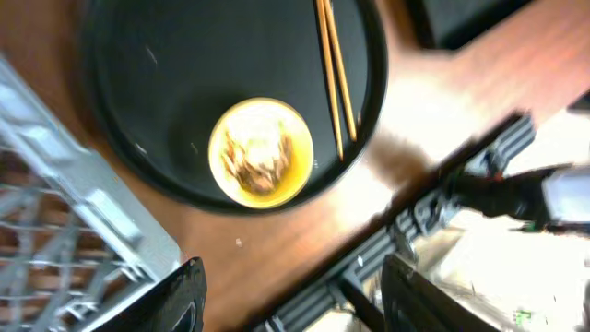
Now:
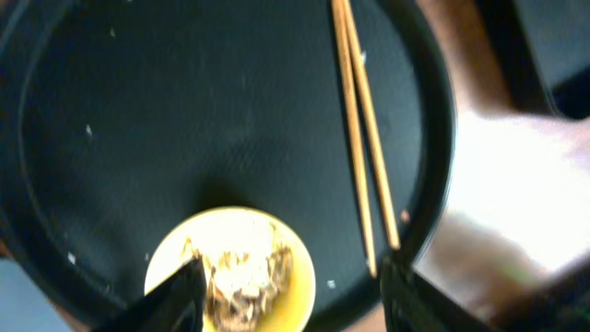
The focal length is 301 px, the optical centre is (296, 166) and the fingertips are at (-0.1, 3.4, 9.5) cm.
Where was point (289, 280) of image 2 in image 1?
[291, 156]
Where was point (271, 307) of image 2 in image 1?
[281, 175]
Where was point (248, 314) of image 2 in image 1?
[269, 177]
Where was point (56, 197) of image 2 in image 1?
[125, 101]
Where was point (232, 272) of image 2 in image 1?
[256, 152]
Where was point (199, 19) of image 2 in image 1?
out of view
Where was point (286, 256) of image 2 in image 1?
[289, 141]
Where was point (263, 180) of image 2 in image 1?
[269, 92]
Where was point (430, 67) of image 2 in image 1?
[372, 20]
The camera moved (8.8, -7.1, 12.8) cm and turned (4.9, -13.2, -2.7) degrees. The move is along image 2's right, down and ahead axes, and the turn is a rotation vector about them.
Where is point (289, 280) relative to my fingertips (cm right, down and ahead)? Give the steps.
Same point in image 1: (291, 156)
Lens distortion: small
Corrected for the turn = (291, 156) rotated by (-4.9, 13.2, 2.7) degrees = (361, 183)
Parallax in y = 183 - 280 = -97 px
Pixels from centre = 183 - 166 = 17 px
Depth = (focal length * move down - pixels from centre * move ahead) / parallax = (301 * (-7.1) - 17 * 12.8) / (-97) = (-2137.1 - 217.6) / (-97) = -2354.7 / (-97) = 24.3 cm
Right of the camera = (x - centre x) * depth / focal length = (289 - 296) * 24.3 / 301 = -0.6 cm
Down from the camera = (y - centre y) * depth / focal length = (280 - 166) * 24.3 / 301 = 9.2 cm
Offset = (right, down, depth) - fingertips = (-0.6, 9.2, 24.3) - (-0.1, 3.4, 9.5) = (-0.5, 5.8, 14.8) cm
Between the fingers? no
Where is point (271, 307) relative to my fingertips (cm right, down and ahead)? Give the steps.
Same point in image 1: (281, 175)
Lens distortion: small
Corrected for the turn = (281, 175) rotated by (-4.9, 13.2, 2.7) degrees = (350, 202)
Parallax in y = 202 - 307 = -105 px
Pixels from centre = 202 - 166 = 36 px
Depth = (focal length * move down - pixels from centre * move ahead) / parallax = (301 * (-7.1) - 36 * 12.8) / (-105) = (-2137.1 - 460.8) / (-105) = -2597.9 / (-105) = 24.7 cm
Right of the camera = (x - centre x) * depth / focal length = (271 - 296) * 24.7 / 301 = -2.1 cm
Down from the camera = (y - centre y) * depth / focal length = (307 - 166) * 24.7 / 301 = 11.6 cm
Offset = (right, down, depth) - fingertips = (-2.1, 11.6, 24.7) - (-0.1, 3.4, 9.5) = (-2.0, 8.2, 15.2) cm
Between the fingers? no
